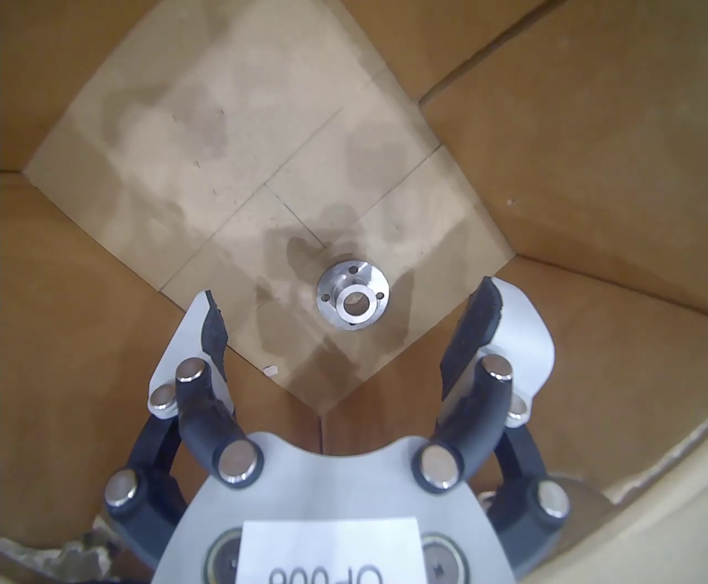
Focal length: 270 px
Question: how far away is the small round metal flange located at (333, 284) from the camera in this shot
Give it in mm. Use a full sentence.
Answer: The estimated depth of the small round metal flange located at (333, 284) from the camera is 197 millimetres.

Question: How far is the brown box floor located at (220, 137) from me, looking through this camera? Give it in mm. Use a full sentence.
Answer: The distance between the lens and the brown box floor located at (220, 137) is 167 millimetres.

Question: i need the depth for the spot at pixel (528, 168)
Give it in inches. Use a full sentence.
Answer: The depth of the spot at pixel (528, 168) is 5.3 inches.

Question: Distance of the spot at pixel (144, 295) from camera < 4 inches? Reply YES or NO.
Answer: NO.

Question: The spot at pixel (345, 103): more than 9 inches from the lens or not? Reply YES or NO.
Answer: NO.

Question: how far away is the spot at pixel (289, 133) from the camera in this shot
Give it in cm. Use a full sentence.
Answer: In this image, the depth of the spot at pixel (289, 133) is roughly 17.1 centimetres.

